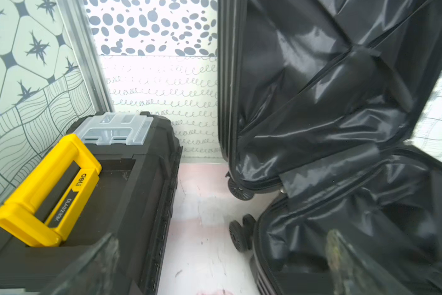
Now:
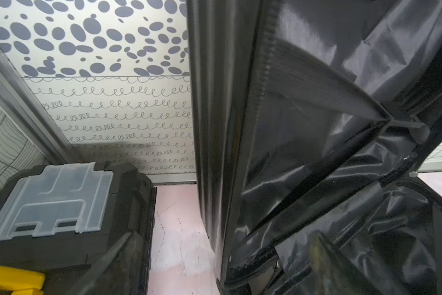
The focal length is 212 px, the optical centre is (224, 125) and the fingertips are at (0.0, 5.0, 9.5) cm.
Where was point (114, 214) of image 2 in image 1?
[153, 138]
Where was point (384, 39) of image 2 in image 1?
[353, 12]
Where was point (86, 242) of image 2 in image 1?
[133, 148]
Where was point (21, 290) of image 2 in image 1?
[87, 168]
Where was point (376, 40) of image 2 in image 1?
[347, 13]
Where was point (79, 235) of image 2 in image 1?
[128, 145]
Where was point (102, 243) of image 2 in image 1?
[144, 150]
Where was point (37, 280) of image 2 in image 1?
[97, 165]
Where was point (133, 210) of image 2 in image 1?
[166, 142]
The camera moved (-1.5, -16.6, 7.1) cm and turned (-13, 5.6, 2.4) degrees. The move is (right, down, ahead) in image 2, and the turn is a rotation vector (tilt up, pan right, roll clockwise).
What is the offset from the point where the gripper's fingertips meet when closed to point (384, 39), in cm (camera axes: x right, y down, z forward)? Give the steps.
Same point in image 1: (353, 12)
Lens distortion: small, but non-square pixels can throw off triangulation
Depth by eye ≈ 23.4 cm
Right of the camera ≈ 17.8 cm
Down from the camera ≈ -8.9 cm
Offset = (right, down, depth) - fingertips = (17.8, -8.9, 23.4) - (0.0, 5.0, 9.5) = (17.8, -13.9, 13.9) cm
Between the fingers? no
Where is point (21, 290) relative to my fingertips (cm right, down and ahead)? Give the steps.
Same point in image 1: (87, 168)
Lens distortion: small
Corrected for the turn = (87, 168) rotated by (13, -5.6, -2.4) degrees = (60, 127)
Disparity in y = 127 - 290 = -163 px
Pixels from centre = 127 - 125 = 2 px
Depth = (focal length · move down - pixels from centre · move ahead) / disparity = (212 · (-16.6) - 2 · 7.1) / (-163) = (-3519.2 - 14.2) / (-163) = -3533.4 / (-163) = 21.7 cm
Right of the camera ≈ -20.9 cm
Down from the camera ≈ 15.8 cm
Offset = (right, down, depth) - fingertips = (-20.9, 15.8, 21.7) - (0.0, 5.0, 9.5) = (-20.9, 10.8, 12.2) cm
Between the fingers? no
